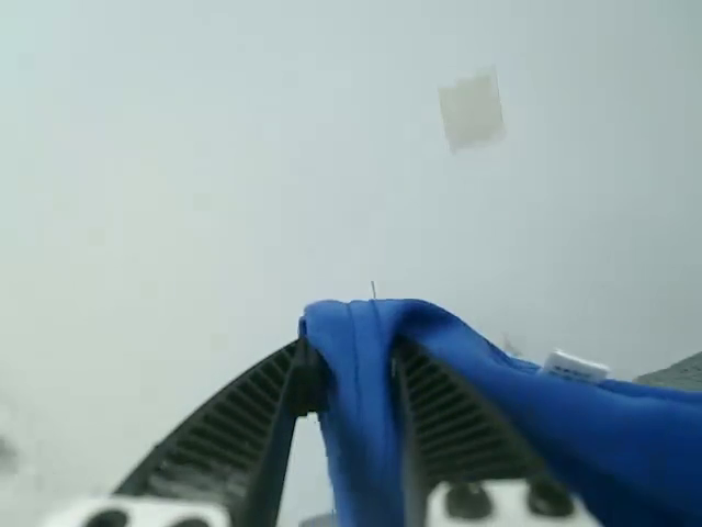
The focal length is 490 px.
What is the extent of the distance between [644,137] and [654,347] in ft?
0.791

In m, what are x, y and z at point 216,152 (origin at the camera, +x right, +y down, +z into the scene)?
(-0.123, -0.104, 0.459)

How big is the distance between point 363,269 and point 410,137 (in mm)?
138

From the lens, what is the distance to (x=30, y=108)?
0.429m

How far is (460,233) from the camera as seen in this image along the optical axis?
0.511 metres

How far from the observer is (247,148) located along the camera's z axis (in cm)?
46.2

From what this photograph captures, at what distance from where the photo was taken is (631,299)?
1.827 ft

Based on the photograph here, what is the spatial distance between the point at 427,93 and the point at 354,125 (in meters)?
0.076

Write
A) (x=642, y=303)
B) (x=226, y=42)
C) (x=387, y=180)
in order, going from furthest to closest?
1. (x=642, y=303)
2. (x=387, y=180)
3. (x=226, y=42)

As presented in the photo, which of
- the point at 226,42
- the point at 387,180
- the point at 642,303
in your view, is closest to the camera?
the point at 226,42

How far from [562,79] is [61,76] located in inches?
18.21

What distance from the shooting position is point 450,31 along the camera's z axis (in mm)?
467

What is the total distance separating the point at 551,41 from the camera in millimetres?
482

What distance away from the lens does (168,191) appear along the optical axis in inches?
18.12

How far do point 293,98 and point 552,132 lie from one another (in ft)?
0.855

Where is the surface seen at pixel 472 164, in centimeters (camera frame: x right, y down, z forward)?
(12.3, -10.1, 49.7)

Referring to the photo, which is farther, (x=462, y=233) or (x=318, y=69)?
(x=462, y=233)

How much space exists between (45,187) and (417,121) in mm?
346

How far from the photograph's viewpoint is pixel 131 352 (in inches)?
19.19

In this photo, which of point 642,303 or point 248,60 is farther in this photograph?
point 642,303

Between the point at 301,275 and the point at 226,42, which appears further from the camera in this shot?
the point at 301,275

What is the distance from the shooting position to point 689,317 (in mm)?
573

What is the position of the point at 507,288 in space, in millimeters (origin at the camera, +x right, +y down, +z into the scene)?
(169, 26, 533)
